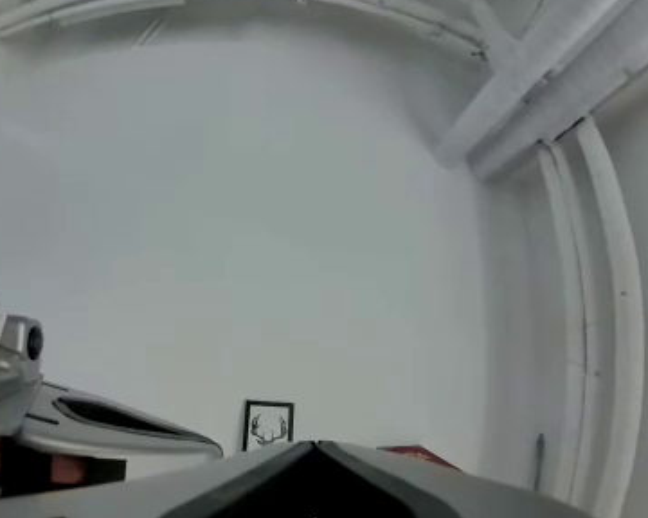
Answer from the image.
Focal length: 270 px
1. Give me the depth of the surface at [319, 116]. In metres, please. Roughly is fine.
1.16
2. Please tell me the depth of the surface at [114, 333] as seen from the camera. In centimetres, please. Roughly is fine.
73
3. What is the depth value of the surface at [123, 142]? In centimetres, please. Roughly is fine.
96
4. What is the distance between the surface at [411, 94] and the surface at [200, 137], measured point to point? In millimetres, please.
1065
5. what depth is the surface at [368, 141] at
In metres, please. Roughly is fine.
1.16
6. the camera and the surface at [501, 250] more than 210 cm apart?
no
